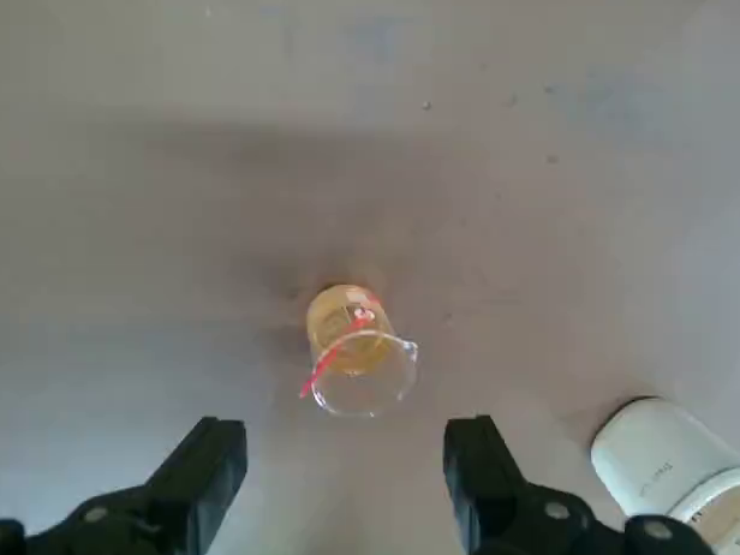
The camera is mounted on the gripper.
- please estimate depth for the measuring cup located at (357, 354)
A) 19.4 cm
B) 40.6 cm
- B
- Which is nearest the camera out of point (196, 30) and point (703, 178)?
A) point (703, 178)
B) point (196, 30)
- B
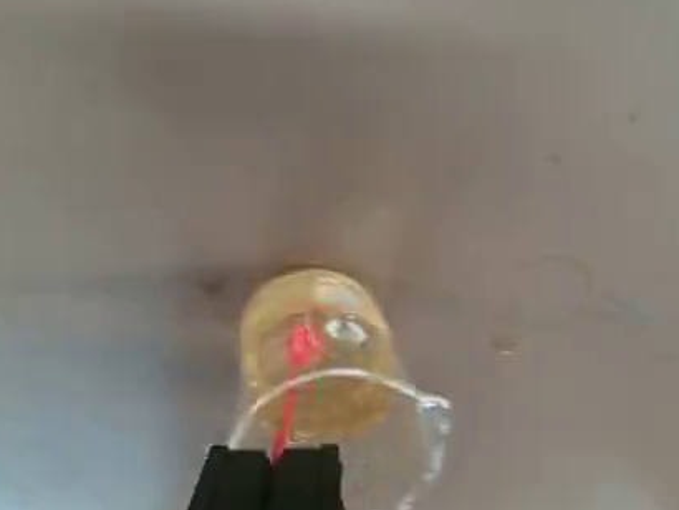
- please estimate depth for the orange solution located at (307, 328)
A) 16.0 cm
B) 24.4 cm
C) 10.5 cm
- B
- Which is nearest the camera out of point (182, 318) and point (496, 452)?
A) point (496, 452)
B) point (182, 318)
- B
